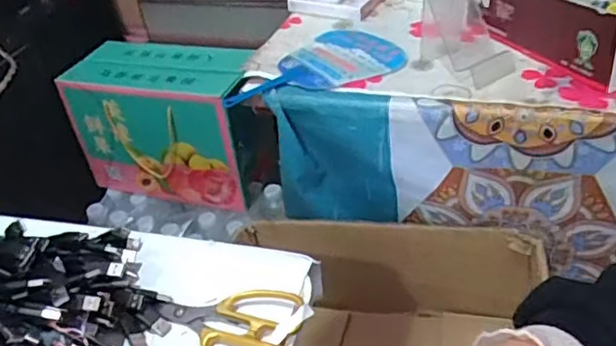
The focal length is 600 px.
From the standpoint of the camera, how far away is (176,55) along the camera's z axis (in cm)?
105.4

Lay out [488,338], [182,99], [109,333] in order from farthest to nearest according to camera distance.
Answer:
[182,99] → [109,333] → [488,338]

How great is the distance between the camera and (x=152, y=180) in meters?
1.091

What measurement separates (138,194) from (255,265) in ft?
2.060

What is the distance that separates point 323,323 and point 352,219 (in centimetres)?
18.7

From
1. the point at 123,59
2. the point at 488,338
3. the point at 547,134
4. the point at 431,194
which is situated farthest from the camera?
the point at 123,59

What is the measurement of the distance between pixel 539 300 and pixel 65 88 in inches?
35.67

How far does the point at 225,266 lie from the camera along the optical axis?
565 millimetres

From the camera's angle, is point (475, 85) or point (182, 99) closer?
point (475, 85)

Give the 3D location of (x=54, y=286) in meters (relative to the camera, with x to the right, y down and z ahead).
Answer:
(-0.200, 0.089, 0.470)

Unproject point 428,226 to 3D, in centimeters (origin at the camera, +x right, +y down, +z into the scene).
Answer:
(16.6, 7.4, 82.4)

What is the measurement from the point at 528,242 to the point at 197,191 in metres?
0.575

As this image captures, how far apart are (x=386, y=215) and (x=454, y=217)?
10.5 centimetres

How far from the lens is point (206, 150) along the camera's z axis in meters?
1.002

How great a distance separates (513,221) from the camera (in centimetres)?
77.6

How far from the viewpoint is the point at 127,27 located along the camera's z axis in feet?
3.790

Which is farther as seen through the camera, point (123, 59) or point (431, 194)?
point (123, 59)

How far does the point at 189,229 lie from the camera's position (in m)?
1.062

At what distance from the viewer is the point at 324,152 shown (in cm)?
82.0

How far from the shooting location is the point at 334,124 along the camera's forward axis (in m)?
0.761

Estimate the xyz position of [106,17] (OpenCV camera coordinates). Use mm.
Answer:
(-382, -295, 1130)

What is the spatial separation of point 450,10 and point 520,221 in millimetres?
297

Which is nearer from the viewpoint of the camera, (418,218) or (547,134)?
(547,134)
